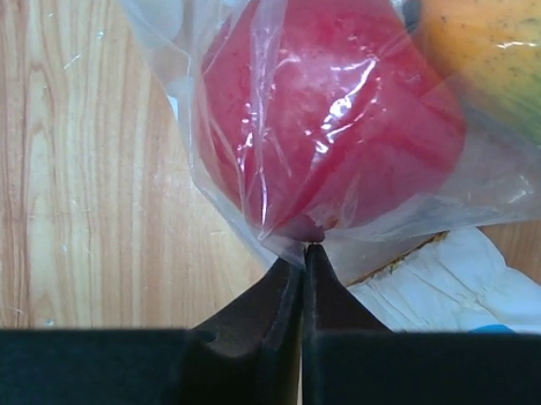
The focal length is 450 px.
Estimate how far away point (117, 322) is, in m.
0.202
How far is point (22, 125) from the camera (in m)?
0.185
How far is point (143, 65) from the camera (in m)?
0.179
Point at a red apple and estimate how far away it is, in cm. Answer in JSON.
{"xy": [319, 136], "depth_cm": 11.0}
